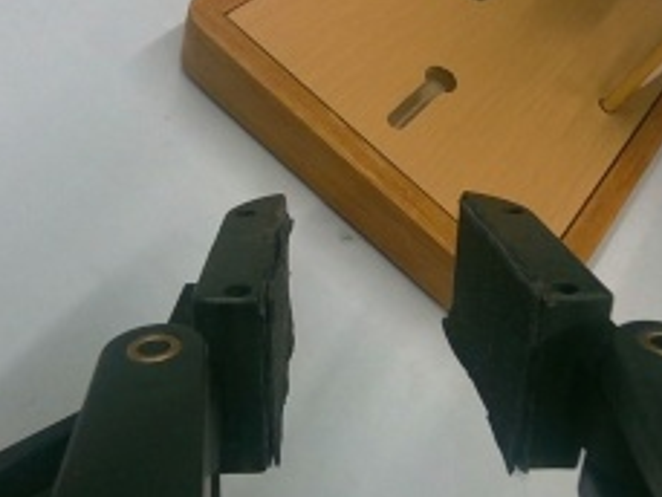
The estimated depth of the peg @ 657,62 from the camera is 21 cm.
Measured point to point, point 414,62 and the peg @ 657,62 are 9 cm apart.
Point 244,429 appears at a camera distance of 8 cm.
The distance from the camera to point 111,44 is 17 cm.
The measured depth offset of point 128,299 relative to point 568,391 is 6 cm.
